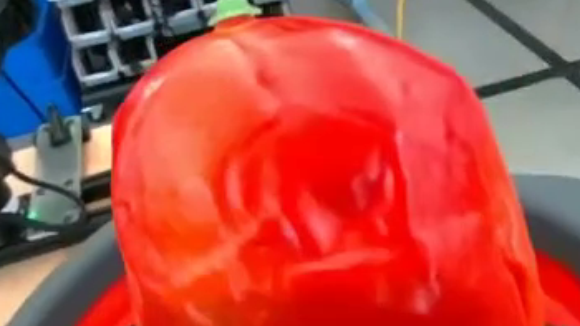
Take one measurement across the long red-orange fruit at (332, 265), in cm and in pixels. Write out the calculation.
Physical span ≈ 5.5 cm
Opposite edges: (126, 265), (534, 265)
Span in the image = 534 - 126 = 408 px
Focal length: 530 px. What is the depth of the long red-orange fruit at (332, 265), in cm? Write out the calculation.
Depth = focal length · physical span / span in the image = 530 · 5.5 / 408 = 7.1 cm
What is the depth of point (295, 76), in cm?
7.0
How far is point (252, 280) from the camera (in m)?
0.07
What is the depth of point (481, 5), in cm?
238.0
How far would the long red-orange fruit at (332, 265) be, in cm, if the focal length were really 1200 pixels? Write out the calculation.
Depth = focal length · physical span / span in the image = 1200 · 5.5 / 408 = 16.2 cm
